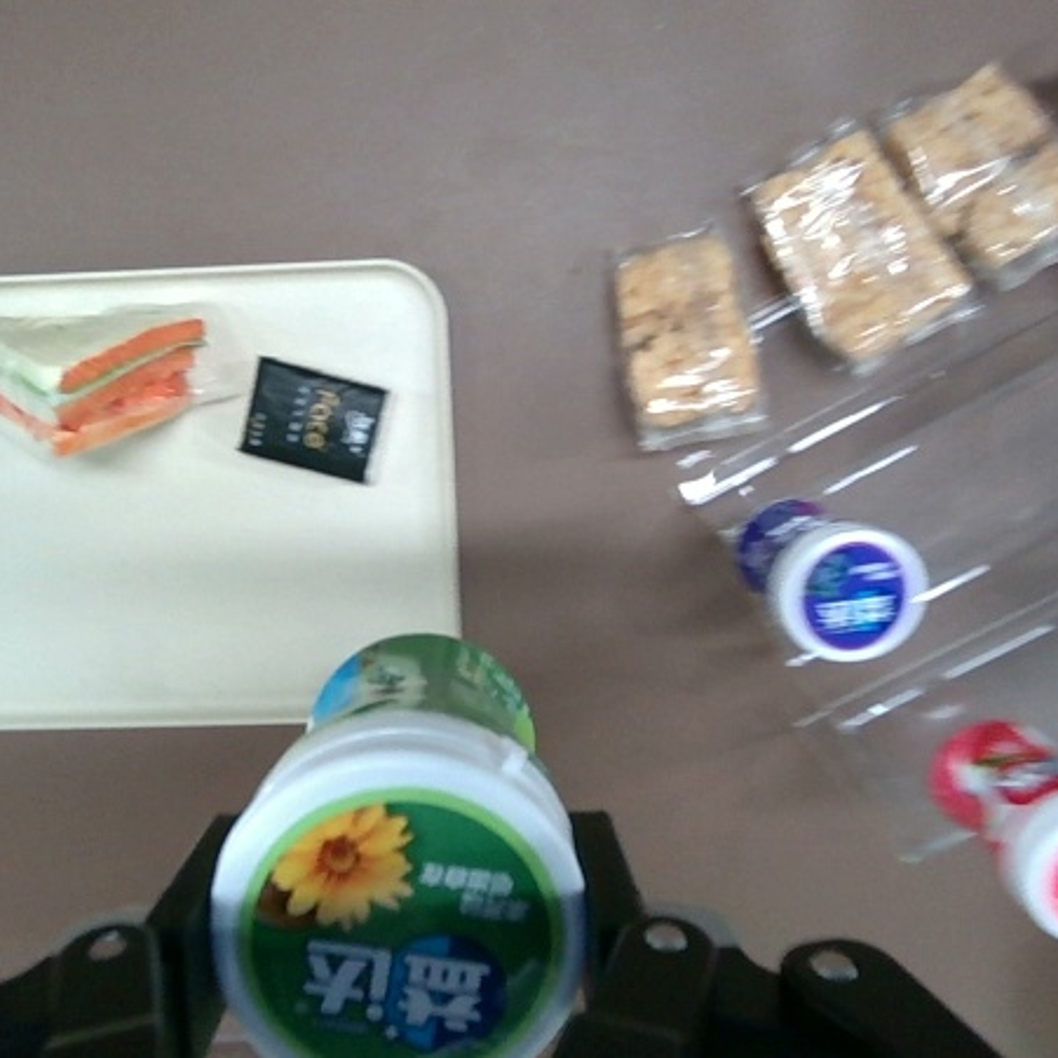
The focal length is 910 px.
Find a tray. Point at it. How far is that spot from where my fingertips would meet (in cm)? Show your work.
Where the fingertips would meet: at (418, 847), depth: about 15.5 cm
Tray: at (160, 580), depth: about 53.8 cm
Forward = object depth - fingertip depth = 53.8 - 15.5 = 38.3 cm
Right of the fingertips: about -17.8 cm
Down from the fingertips: about -2.7 cm
Distance = sqrt(forward^2 + right^2 + down^2) = sqrt(38.3^2 + (-17.8)^2 + (-2.7)^2) = 42.3 cm
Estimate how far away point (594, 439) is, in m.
0.517
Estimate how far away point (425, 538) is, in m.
0.529
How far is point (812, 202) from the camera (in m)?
0.462
